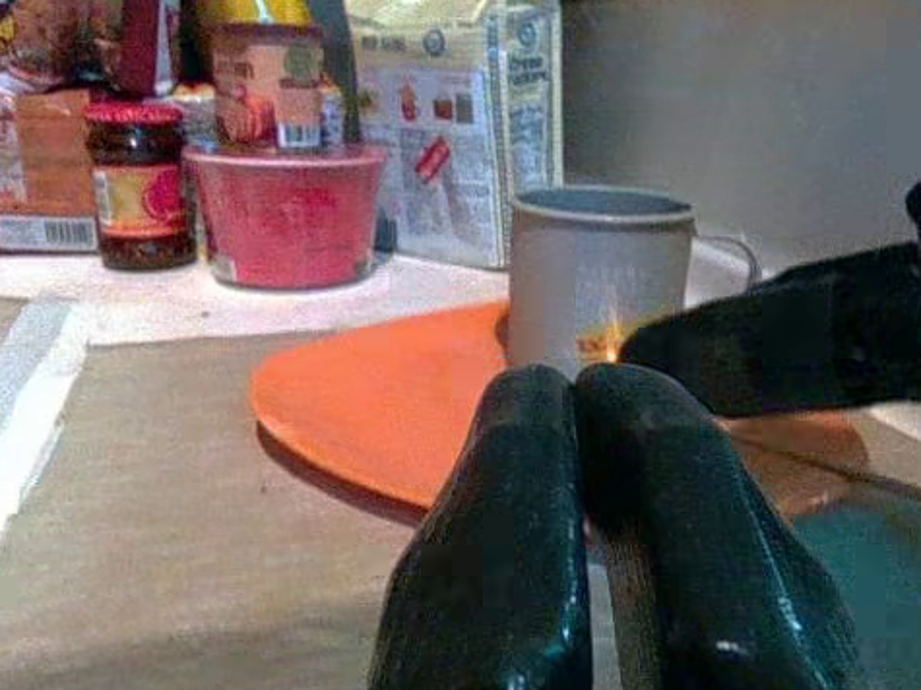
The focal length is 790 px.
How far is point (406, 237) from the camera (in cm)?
55.9
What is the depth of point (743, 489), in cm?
7.0
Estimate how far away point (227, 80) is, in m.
0.475
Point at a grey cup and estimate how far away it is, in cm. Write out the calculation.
Location: (598, 250)
Edge pixels: (510, 279), (684, 284)
Apparent size = √((684 - 510)² + (284 - 279)²) = 174 px
Real size ≈ 7.0 cm
Distance = focal length × real size / apparent size = 790 × 7.0 / 174 = 31.8 cm
